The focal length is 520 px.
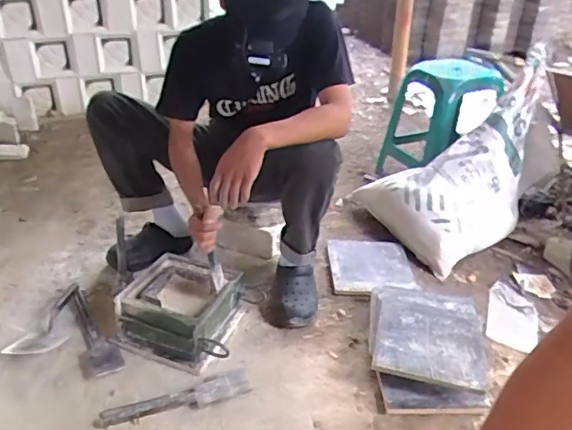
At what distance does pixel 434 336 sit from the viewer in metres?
1.247

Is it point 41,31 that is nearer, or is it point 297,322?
point 297,322

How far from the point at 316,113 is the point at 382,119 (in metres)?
1.781

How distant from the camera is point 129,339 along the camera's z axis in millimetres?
1207

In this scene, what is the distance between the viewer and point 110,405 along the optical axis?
1.098 meters

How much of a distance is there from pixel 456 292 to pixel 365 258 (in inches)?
10.89

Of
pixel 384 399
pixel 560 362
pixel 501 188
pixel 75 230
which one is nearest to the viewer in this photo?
pixel 560 362

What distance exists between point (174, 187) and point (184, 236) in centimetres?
25.0

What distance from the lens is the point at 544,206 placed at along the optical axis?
1.989m

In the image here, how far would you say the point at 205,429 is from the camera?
3.556 ft

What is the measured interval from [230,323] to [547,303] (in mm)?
936

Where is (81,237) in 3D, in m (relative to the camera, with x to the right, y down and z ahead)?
(-0.603, 0.067, 1.540)

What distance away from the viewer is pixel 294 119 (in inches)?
42.93

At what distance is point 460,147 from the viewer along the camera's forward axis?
1.724 metres

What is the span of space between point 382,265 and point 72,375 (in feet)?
2.916

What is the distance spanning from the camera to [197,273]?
1310 millimetres

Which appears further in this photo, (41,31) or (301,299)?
(41,31)

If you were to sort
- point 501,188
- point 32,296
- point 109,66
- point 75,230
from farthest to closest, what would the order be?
1. point 109,66
2. point 501,188
3. point 75,230
4. point 32,296

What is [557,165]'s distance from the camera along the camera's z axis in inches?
79.78

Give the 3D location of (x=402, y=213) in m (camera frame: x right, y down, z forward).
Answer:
(0.386, -0.006, 1.725)

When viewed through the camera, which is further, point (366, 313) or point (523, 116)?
point (523, 116)

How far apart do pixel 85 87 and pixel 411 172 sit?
1314 millimetres

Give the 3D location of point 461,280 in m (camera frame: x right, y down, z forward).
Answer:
(0.537, 0.200, 1.590)
